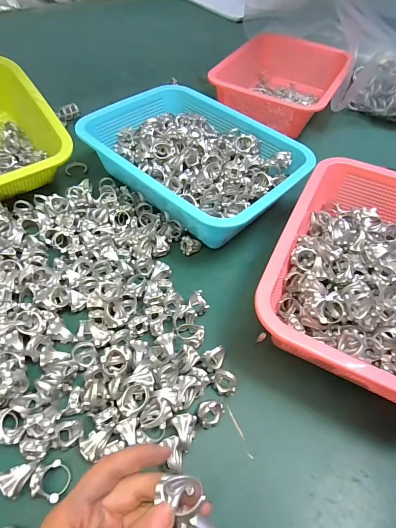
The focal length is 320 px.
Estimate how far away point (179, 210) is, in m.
0.39
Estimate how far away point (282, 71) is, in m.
0.53
